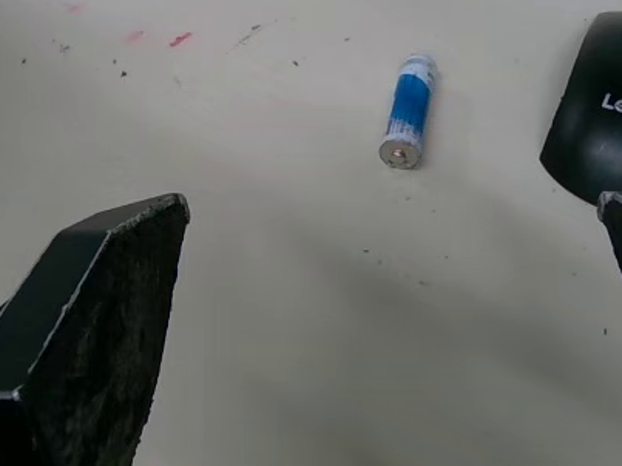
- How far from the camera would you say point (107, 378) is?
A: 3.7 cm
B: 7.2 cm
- B: 7.2 cm
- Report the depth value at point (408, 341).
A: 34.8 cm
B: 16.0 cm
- B: 16.0 cm
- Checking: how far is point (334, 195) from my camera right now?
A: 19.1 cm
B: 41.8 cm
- A: 19.1 cm
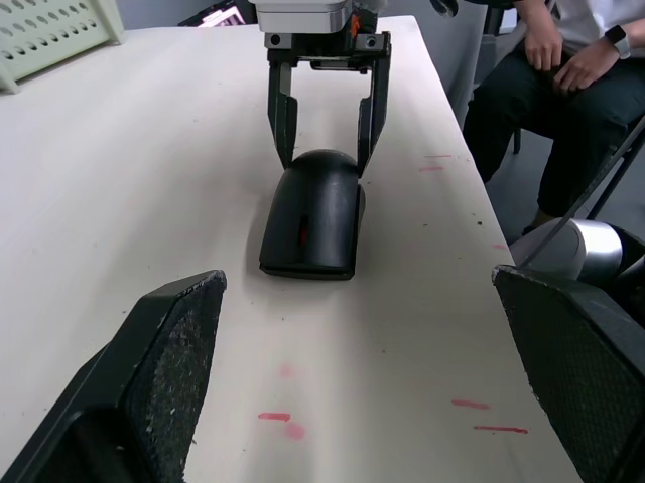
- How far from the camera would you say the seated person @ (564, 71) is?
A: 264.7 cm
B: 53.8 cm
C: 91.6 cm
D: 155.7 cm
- C: 91.6 cm
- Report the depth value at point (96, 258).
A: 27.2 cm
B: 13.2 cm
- A: 27.2 cm
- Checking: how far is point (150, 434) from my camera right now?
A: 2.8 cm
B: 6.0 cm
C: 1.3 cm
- B: 6.0 cm
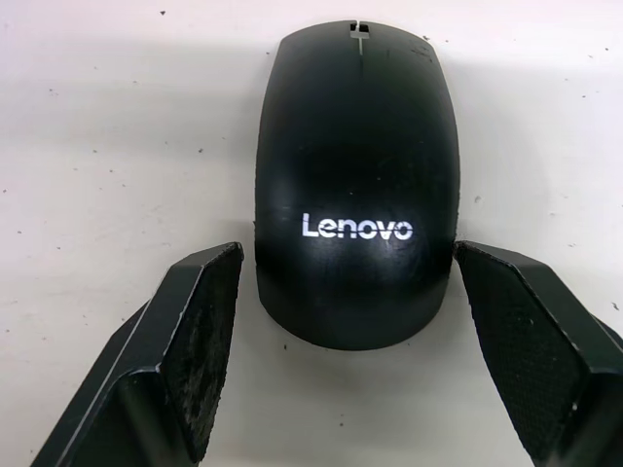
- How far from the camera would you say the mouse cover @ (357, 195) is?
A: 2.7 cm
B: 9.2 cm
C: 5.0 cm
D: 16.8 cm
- B: 9.2 cm
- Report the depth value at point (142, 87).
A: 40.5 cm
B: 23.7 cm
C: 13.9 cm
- C: 13.9 cm
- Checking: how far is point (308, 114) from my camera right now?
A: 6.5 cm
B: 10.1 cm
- B: 10.1 cm
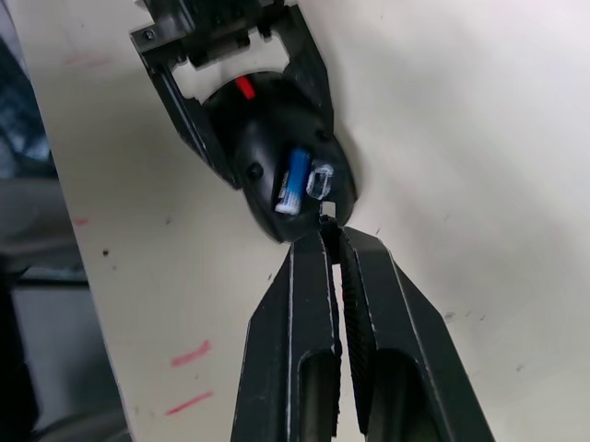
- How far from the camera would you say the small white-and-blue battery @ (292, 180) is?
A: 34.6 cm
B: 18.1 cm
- B: 18.1 cm
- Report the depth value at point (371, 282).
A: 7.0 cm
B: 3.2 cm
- A: 7.0 cm
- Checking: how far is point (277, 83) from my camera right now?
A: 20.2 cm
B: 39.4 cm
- A: 20.2 cm
